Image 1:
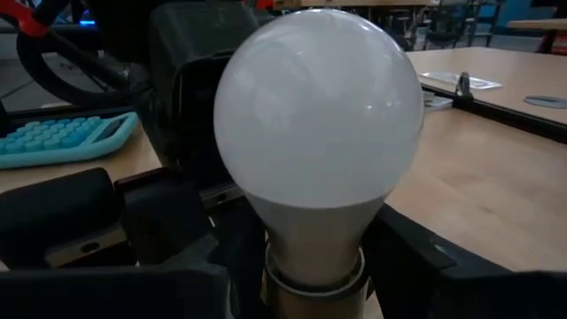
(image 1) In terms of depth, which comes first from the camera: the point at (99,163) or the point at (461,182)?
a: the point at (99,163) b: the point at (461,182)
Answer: b
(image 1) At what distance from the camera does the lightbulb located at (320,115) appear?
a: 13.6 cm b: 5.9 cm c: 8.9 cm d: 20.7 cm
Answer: b
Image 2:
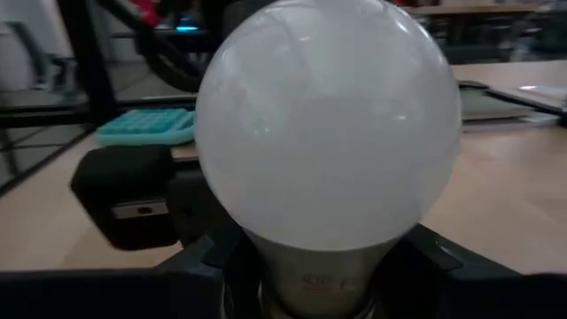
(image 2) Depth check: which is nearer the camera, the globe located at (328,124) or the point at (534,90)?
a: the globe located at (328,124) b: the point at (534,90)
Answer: a
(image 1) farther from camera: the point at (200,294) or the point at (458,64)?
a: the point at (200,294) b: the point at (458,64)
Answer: b
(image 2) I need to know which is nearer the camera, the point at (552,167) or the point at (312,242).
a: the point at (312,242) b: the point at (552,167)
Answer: a
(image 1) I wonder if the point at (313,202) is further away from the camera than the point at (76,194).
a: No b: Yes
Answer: a
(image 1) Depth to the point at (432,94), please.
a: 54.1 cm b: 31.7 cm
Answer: a
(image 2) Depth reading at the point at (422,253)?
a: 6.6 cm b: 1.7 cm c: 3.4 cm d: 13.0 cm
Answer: a
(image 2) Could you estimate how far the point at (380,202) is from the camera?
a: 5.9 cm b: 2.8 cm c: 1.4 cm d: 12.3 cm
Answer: a
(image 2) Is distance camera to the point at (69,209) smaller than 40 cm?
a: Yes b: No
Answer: a
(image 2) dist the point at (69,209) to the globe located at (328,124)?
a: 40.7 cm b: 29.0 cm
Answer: b
